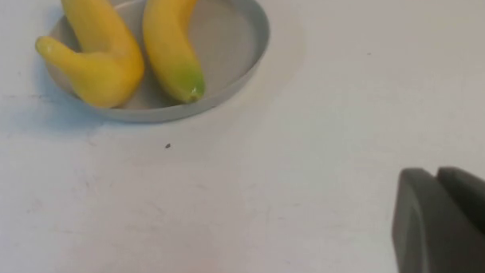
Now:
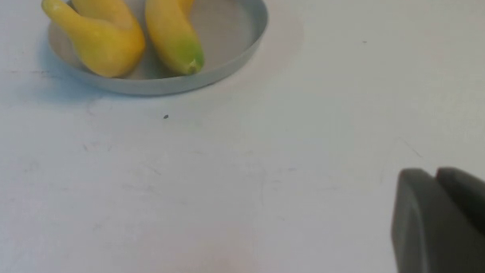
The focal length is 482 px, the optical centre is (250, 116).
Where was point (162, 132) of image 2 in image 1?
[164, 164]
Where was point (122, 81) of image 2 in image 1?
[122, 110]
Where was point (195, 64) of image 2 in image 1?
[195, 93]
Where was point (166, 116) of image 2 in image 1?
[168, 146]
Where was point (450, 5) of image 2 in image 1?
[459, 7]
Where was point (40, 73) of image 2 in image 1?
[38, 97]
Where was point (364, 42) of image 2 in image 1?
[370, 54]
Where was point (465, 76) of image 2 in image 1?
[474, 92]
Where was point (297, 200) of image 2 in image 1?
[302, 241]
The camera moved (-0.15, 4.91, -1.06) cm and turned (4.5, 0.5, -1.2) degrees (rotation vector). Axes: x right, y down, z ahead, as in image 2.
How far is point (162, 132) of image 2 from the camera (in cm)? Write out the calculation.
In image 1: (164, 164)
Lens distortion: small
With the camera's turn undone = (164, 164) rotated by (-4.5, -0.5, 1.2) degrees = (157, 201)
Disparity in y = 201 - 132 = 69 px
Pixels from centre = 201 - 116 = 85 px
Depth = (focal length · move down - pixels from centre · move ahead) / disparity = (482 · 4.91 - 85 · (-1.06)) / 69 = (2366.62 - (-90.1)) / 69 = 2456.72 / 69 = 35.6 cm
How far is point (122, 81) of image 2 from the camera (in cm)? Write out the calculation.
In image 1: (122, 110)
Lens distortion: small
With the camera's turn undone = (122, 110) rotated by (-4.5, -0.5, 1.2) degrees = (117, 145)
Disparity in y = 145 - 81 = 64 px
Pixels from centre = 145 - 116 = 29 px
Depth = (focal length · move down - pixels from centre · move ahead) / disparity = (482 · 4.91 - 29 · (-1.06)) / 64 = (2366.62 - (-30.74)) / 64 = 2397.36 / 64 = 37.5 cm
